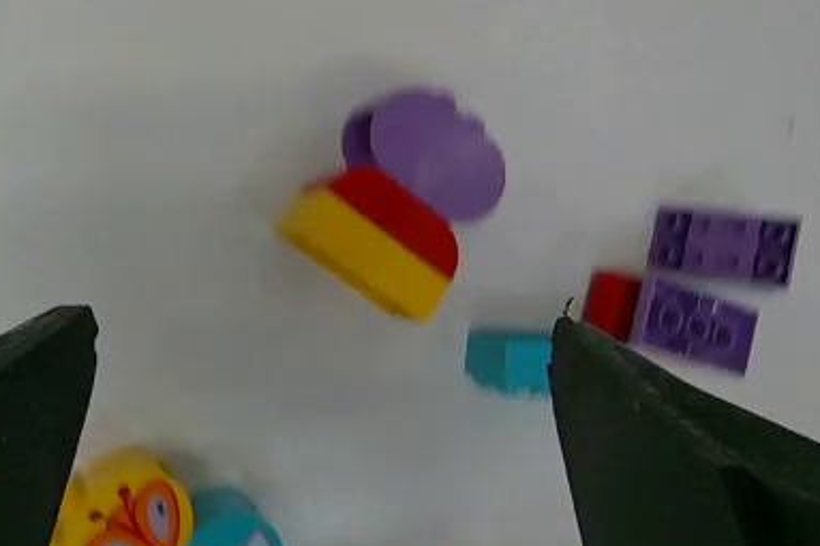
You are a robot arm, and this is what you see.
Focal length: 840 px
Measured left/right from the fingertips, the purple round sits 3.7cm to the right.
The gap between the jaw tips and the red block is about 26.0cm.
The distance between the lens and the purple round is 33.0cm.
